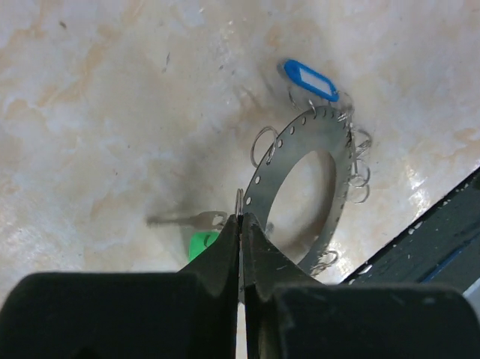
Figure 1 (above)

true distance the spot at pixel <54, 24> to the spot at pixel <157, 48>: 5.4 centimetres
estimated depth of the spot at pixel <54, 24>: 17.1 centimetres
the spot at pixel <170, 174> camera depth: 21.2 centimetres
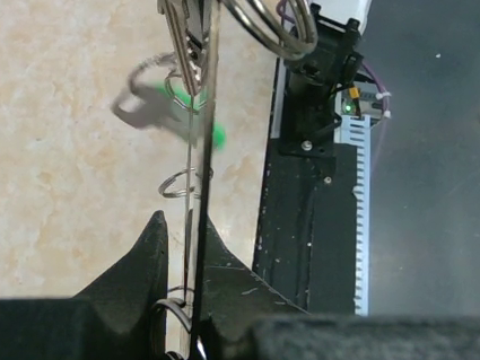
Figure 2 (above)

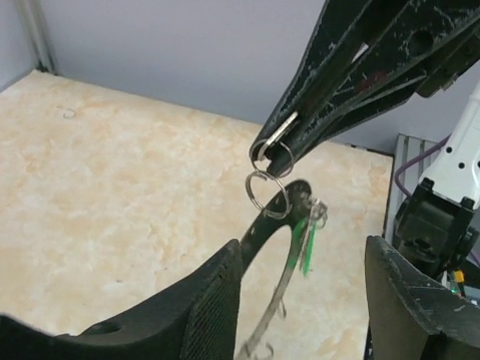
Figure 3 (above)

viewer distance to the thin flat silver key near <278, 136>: 16.9 centimetres
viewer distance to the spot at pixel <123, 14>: 82.2 centimetres
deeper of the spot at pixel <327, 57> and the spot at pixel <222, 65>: the spot at pixel <222, 65>
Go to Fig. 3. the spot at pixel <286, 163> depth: 17.2 centimetres
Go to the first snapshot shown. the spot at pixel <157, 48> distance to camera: 19.2 centimetres
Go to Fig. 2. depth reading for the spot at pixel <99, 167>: 62.0 centimetres
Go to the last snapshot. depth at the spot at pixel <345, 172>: 69.9 centimetres
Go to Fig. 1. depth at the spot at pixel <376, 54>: 24.5 centimetres
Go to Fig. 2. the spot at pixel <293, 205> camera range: 61.9 centimetres
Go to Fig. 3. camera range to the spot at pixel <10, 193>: 65.2 centimetres
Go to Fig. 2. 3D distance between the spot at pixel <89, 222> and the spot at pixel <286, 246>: 24.1 centimetres
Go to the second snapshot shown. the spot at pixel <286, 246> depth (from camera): 59.7 centimetres
